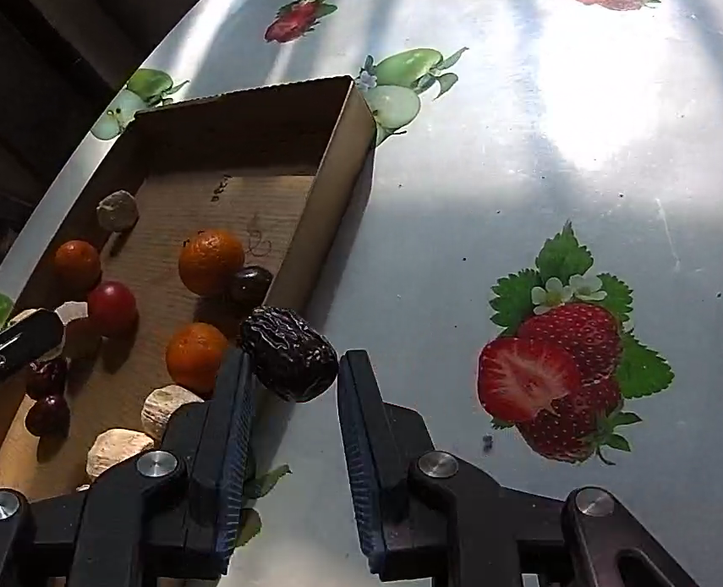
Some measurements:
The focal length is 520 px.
Operator: Pixel (x=84, y=126) nearer to the lens than pixel (x=392, y=52)? (Y/N)
Robot: N
Operator: Depth reading at pixel (x=117, y=30) in feet?
Robot: 5.5
Operator: How far apart, point to point, are pixel (x=392, y=52) and pixel (x=84, y=126) in feet?
Robot: 6.3
Operator: Which is the closer of the two, pixel (x=446, y=296) or pixel (x=39, y=92)?
Robot: pixel (x=446, y=296)
Operator: How far off is pixel (x=6, y=66) from whoever took this picture in feet?
Robot: 4.8
Operator: What's the depth of pixel (x=425, y=309) in this frame in feet?
Robot: 0.7
Operator: Compute the norm of the vector from pixel (x=39, y=92) to pixel (x=446, y=296). [feet]
Robot: 6.6
